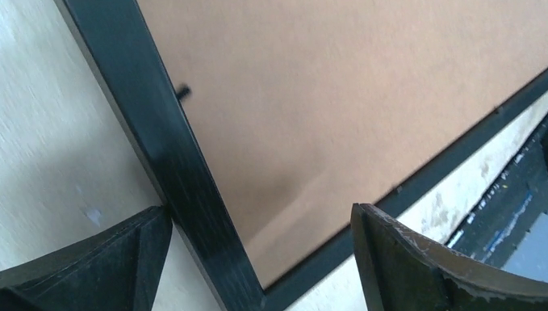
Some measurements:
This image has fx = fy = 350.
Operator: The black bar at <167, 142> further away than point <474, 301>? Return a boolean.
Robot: True
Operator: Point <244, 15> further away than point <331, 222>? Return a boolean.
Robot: False
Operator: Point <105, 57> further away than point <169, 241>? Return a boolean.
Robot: False
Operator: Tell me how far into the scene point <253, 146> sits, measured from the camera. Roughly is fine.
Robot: Approximately 16 cm
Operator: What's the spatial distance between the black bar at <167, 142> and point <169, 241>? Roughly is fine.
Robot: Approximately 5 cm
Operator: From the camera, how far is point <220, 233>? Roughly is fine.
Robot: Approximately 15 cm
